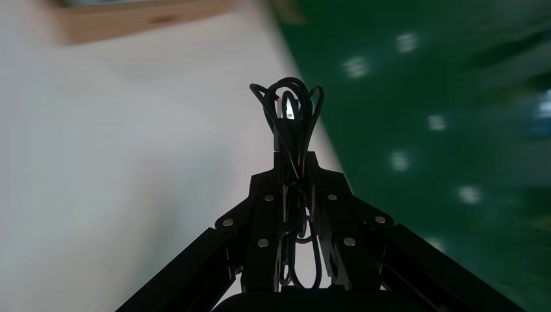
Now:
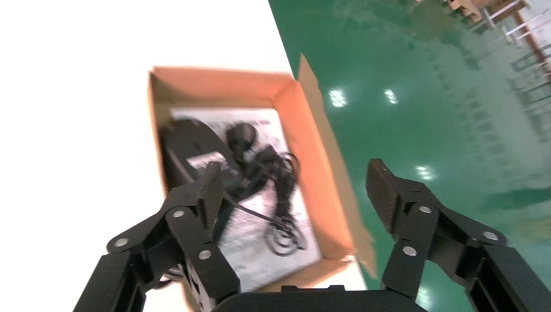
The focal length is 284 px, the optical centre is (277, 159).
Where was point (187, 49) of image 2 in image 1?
out of view
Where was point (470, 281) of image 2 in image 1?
on the gripper
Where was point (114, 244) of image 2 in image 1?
on the gripper
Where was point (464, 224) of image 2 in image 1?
on the gripper
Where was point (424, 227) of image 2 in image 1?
on the gripper
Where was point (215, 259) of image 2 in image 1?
on the gripper
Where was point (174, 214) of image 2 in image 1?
on the gripper
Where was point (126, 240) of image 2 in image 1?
on the gripper
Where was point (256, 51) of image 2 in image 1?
out of view
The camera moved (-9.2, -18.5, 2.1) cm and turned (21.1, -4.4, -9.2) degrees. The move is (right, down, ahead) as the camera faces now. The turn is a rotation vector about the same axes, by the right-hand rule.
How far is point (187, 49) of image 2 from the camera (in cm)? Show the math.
Match in image 1: out of view, so can't triangulate
Depth ≈ 35.9 cm
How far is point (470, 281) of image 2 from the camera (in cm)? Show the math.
Match in image 1: it moves with the camera, so can't triangulate
Depth ≈ 9.4 cm
